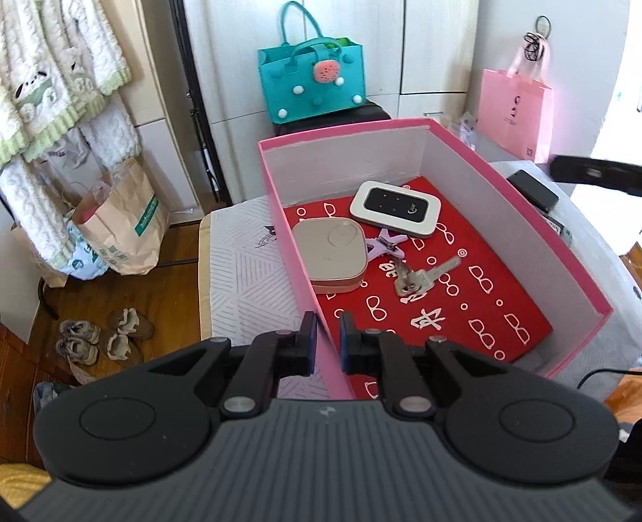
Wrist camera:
How far is the white patterned table cover @ 244,273 from the pink bag @ 515,112? Reply in plain English. -> I get 100.2 cm.
the pink bag @ 515,112 further than 55 cm from cam
Answer yes or no. -> yes
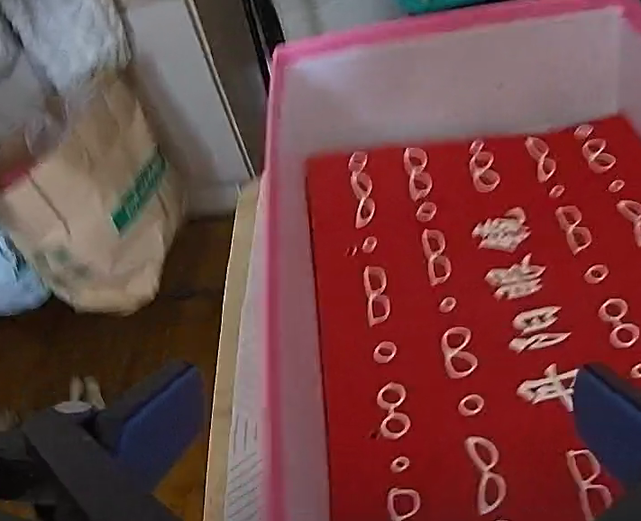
How far is the red patterned sheet @ 553,324 from point 91,344? Reply in plain English. -> I get 122.0 cm.
point 577,3 further than 50 cm from cam
Answer yes or no. -> no
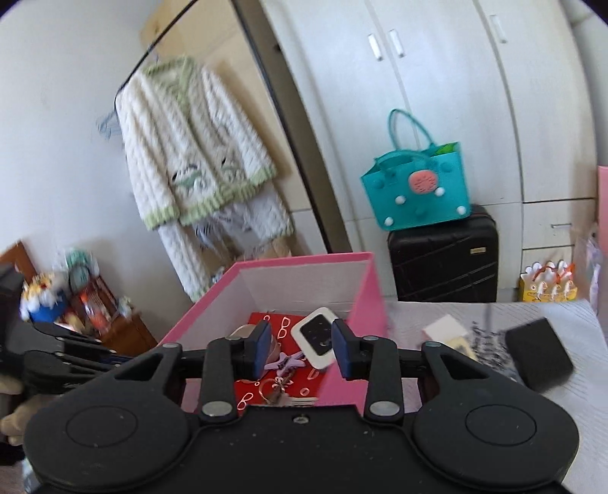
How far is the small white box @ 444,328 from the keys @ 283,395? Reply in plain English. -> I get 20.0 cm.
the clip @ 285,360 further than 50 cm from cam
Answer yes or no. -> no
